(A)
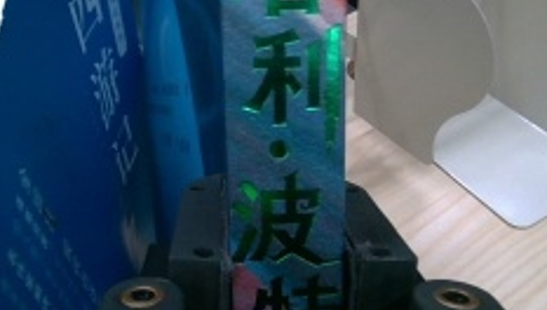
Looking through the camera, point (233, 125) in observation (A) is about 7.6 cm away.
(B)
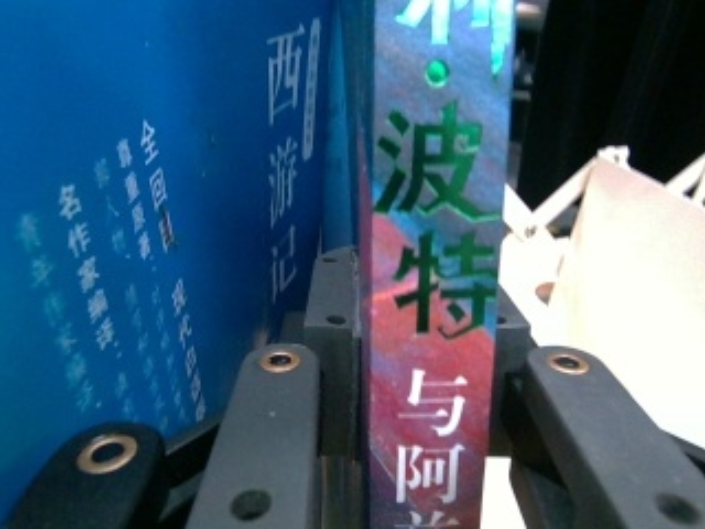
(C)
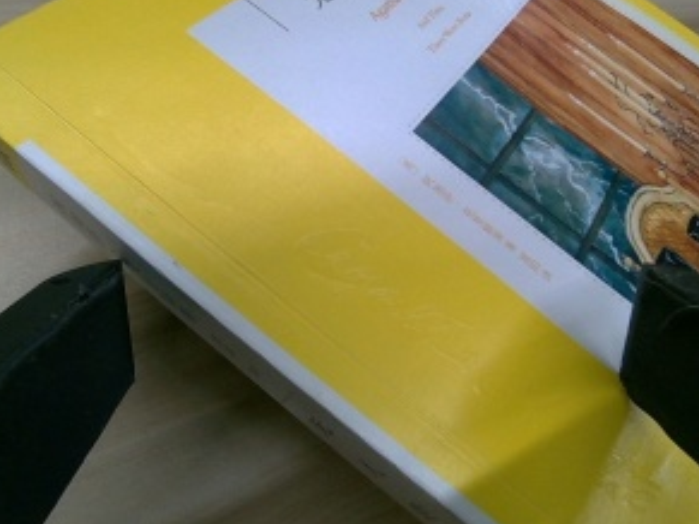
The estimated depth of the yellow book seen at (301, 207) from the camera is 8.8 cm.
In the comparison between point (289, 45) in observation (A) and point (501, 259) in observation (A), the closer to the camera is point (289, 45) in observation (A).
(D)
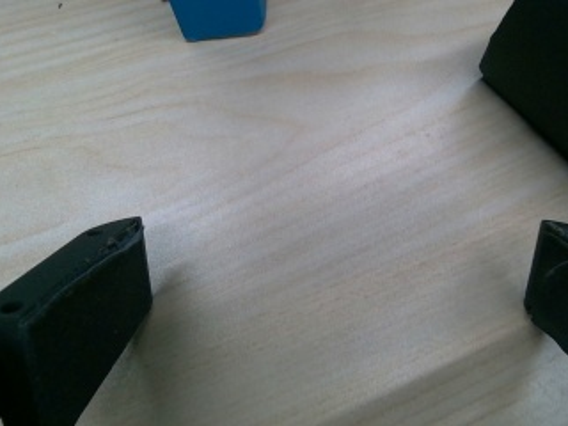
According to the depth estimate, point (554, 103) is 10.0 cm from the camera.
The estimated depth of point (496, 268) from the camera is 9.5 cm.
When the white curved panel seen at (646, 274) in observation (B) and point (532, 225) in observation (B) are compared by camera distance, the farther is point (532, 225) in observation (B).
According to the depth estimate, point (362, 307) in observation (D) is 9.3 cm from the camera.
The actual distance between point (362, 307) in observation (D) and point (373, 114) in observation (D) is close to 5.9 cm.
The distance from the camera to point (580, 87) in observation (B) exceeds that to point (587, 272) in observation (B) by 108.7 cm.
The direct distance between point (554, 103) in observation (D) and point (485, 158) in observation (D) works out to 2.2 cm.
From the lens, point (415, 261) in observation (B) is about 6.2 cm away.
